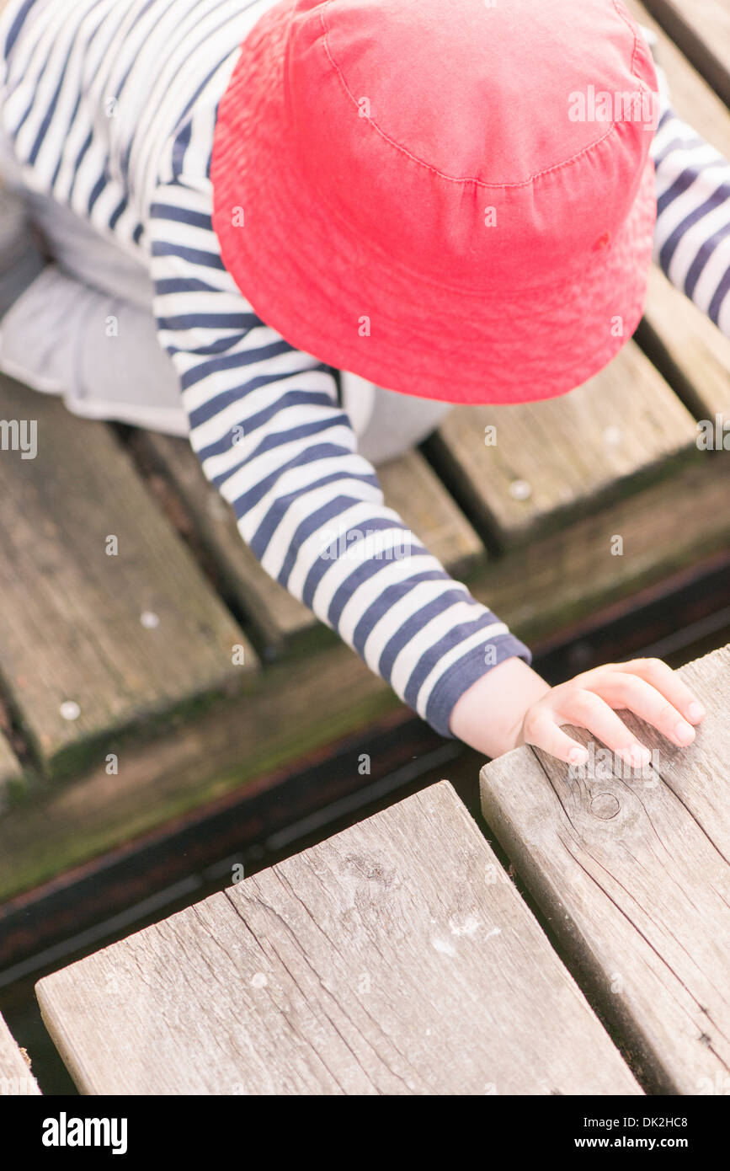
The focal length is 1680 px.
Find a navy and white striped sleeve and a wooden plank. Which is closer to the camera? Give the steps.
Navy and white striped sleeve: at (308, 476), depth ≈ 60.9 cm
Wooden plank: at (341, 978), depth ≈ 49.3 cm
Compare the depths: 49.3 < 60.9
Closer to the camera: wooden plank
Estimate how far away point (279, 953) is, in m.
0.496
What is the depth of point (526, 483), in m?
0.769
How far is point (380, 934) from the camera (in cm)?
49.7
